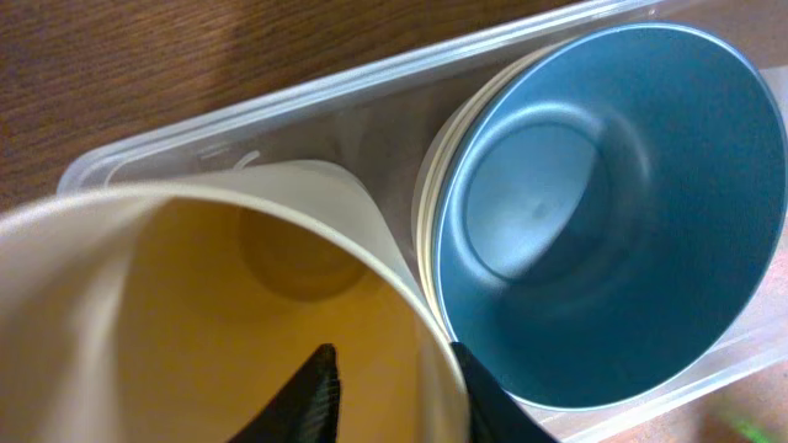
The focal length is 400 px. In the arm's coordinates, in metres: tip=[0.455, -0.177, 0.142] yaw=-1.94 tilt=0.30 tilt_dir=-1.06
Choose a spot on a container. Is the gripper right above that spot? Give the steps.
Container: pixel (373, 110)
Going straight down, the gripper lands at: (345, 223)
Offset right in the picture ≈ 0.017 m
Offset up in the picture ≈ 0.065 m
Picture right, in the arm's axes = (cos(yaw), sin(yaw)) = (cos(-1.94), sin(-1.94)) = (-0.361, -0.933)
Picture up, in the arm's axes = (-sin(yaw), cos(yaw)) = (0.933, -0.361)
Move = offset right × picture right + offset up × picture up = 0.017 × (-0.361, -0.933) + 0.065 × (0.933, -0.361) = (0.055, -0.039) m
New position = tip + move = (0.455, -0.177) + (0.055, -0.039) = (0.510, -0.216) m
Length of the move = √(0.055² + (-0.039)²) = 0.067 m
Lined up (within 0.02 m)? 0.067 ≥ 0.02, so no
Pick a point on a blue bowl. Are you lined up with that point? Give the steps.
Blue bowl: pixel (611, 203)
Going straight down, the gripper lands at: (345, 223)
Offset right in the picture ≈ 0.153 m
Offset up in the picture ≈ 0.014 m
Picture right, in the arm's axes = (cos(yaw), sin(yaw)) = (cos(-1.94), sin(-1.94)) = (-0.361, -0.933)
Picture up, in the arm's axes = (-sin(yaw), cos(yaw)) = (0.933, -0.361)
Move = offset right × picture right + offset up × picture up = 0.153 × (-0.361, -0.933) + 0.014 × (0.933, -0.361) = (-0.042, -0.148) m
New position = tip + move = (0.455, -0.177) + (-0.042, -0.148) = (0.413, -0.325) m
Length of the move = √((-0.042)² + (-0.148)²) = 0.154 m
Lined up (within 0.02 m)? 0.154 ≥ 0.02, so no
